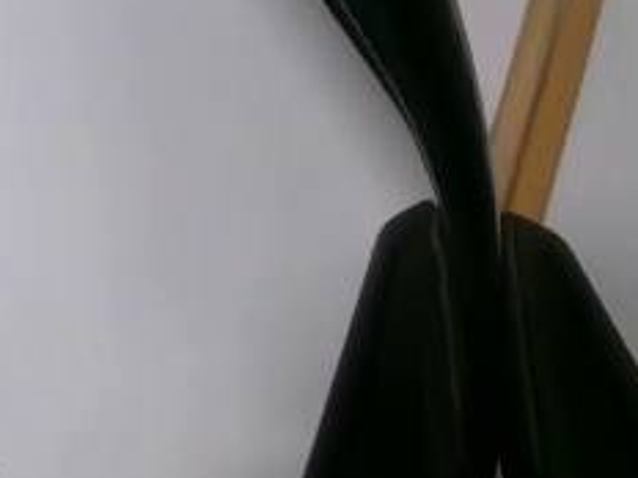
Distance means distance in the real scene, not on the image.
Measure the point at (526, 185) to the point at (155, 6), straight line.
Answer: 72 mm
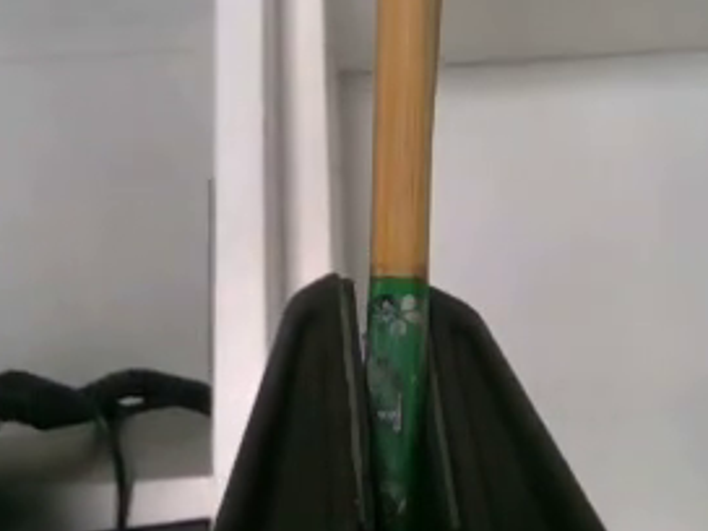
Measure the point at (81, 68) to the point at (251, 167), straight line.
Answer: 702 mm
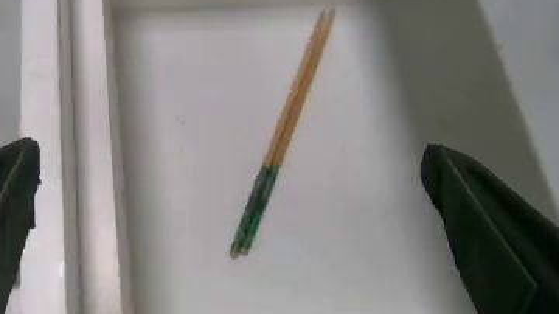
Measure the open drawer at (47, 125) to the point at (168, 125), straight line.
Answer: 194 mm
